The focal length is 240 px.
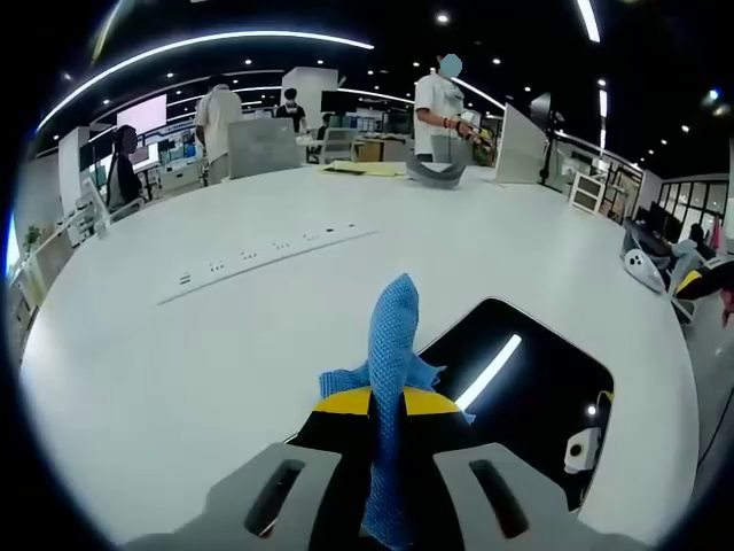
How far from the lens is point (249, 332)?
0.166 meters

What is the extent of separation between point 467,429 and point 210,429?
0.458 ft

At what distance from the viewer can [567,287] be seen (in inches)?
10.02

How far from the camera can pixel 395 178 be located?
2.178 ft

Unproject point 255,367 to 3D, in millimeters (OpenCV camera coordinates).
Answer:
(-85, 59, 142)

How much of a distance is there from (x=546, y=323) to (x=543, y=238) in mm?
282

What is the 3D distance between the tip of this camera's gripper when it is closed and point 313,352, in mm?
56

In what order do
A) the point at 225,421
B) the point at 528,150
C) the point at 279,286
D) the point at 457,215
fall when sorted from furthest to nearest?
the point at 528,150 > the point at 457,215 > the point at 279,286 > the point at 225,421

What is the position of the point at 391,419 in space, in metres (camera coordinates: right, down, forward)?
(0.005, 0.058, 0.090)

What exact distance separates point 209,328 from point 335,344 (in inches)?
4.32

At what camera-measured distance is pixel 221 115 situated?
1.289 metres

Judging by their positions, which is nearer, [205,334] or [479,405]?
[479,405]

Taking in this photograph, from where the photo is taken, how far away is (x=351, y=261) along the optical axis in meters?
0.262

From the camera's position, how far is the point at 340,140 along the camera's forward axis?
8.390ft

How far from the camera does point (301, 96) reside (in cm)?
427.0

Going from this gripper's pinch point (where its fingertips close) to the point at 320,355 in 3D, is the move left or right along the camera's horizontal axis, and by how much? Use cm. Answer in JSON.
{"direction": "left", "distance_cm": 3.9}

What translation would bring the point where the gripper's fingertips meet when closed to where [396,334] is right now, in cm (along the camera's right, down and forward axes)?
(1.0, -2.4, -0.7)

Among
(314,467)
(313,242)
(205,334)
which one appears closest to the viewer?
(314,467)

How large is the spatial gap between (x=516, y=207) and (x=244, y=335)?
2.198 feet

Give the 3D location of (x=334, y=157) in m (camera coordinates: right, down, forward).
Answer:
(-0.557, -1.492, 2.634)

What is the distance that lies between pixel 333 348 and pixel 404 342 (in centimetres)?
6.7

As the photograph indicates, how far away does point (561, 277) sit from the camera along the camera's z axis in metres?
0.274

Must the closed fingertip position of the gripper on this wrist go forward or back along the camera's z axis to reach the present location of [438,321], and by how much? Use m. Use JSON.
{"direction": "forward", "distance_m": 0.069}

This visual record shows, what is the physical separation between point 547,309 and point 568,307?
40 mm

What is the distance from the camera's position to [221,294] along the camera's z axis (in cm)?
19.8

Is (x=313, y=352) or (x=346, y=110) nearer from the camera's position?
(x=313, y=352)
